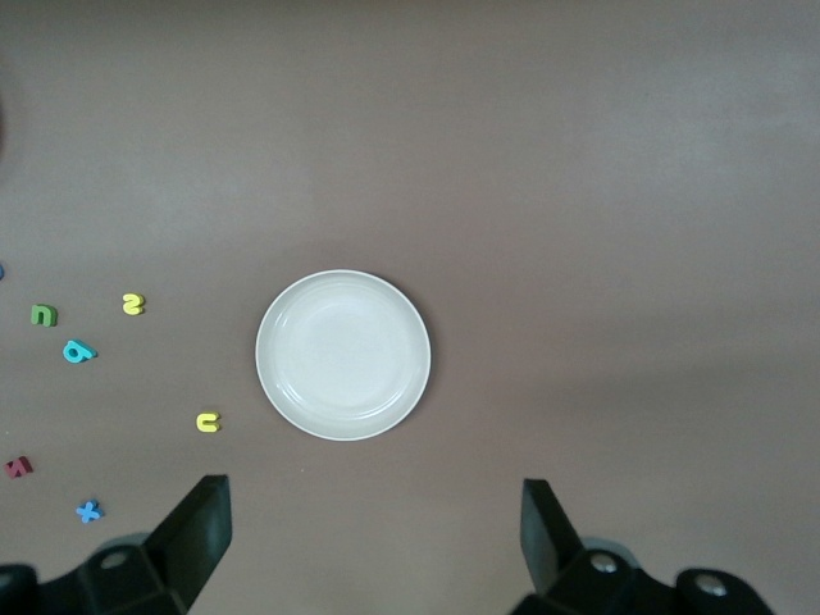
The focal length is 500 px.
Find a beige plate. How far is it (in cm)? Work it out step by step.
Location: (344, 356)
Endpoints: (255, 356), (431, 356)
Size in pixels = 431 - 255 = 176 px
Physical size ~ 20.0 cm
Distance = focal length * physical size / size in pixels = 500 * 20.0 / 176 = 56.8 cm
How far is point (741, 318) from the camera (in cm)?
56.7
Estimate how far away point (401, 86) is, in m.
0.540
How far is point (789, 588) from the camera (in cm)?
61.1
